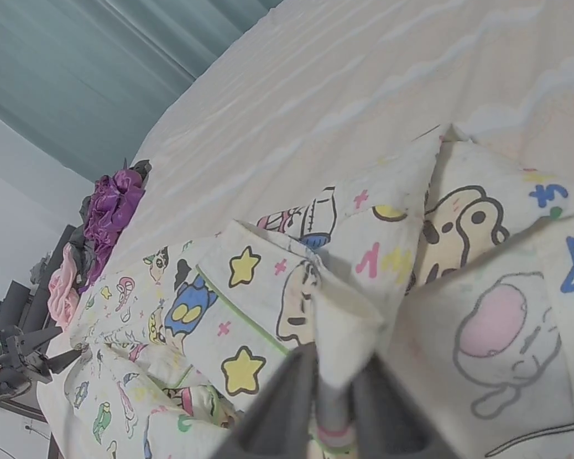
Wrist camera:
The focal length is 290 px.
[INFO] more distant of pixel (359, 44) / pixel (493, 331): Pixel (359, 44)
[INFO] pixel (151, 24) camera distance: 125.2 cm
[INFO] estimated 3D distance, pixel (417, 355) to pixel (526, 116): 11.6 cm
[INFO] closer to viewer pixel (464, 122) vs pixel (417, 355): Pixel (417, 355)
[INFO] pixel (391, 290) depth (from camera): 8.8 cm
